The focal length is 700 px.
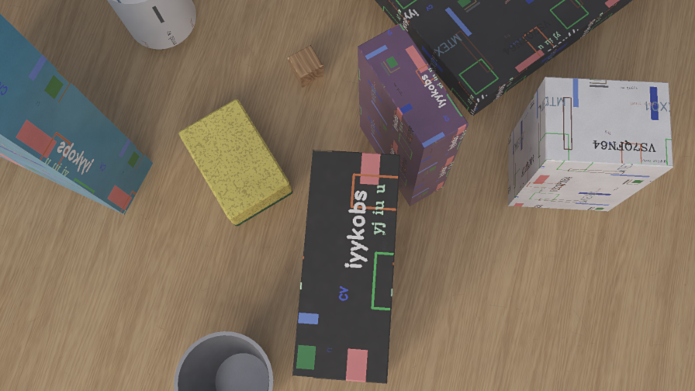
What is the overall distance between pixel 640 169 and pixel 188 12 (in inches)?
17.35

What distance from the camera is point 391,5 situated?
68.6 cm

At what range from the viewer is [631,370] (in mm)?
620

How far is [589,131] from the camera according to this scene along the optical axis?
0.52 meters

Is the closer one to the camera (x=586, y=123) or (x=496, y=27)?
(x=586, y=123)

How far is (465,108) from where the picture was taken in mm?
684

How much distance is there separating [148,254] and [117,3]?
23.1 cm

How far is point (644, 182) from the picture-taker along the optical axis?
55.8 centimetres

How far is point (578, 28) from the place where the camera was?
0.67 m

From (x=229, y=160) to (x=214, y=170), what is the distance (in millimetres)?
16

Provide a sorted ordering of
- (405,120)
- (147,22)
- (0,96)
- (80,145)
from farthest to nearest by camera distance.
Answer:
(147,22) → (80,145) → (405,120) → (0,96)

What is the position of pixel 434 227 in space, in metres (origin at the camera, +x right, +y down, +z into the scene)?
(0.082, 0.030, 0.657)

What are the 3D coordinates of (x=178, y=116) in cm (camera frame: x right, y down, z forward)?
(-16.8, -7.8, 69.2)

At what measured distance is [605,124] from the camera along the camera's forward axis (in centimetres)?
52.5

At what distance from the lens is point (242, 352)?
0.63 m

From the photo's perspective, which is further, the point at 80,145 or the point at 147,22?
the point at 147,22

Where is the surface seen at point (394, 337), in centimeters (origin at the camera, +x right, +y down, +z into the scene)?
(4.3, 13.0, 63.3)

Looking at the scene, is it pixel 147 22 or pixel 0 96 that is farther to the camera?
pixel 147 22

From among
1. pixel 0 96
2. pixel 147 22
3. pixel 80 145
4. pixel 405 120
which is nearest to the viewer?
pixel 0 96

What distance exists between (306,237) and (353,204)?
0.04 m

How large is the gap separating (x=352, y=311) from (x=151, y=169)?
0.32 meters

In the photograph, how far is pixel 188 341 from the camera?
25.10 inches

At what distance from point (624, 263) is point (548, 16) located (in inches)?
9.63
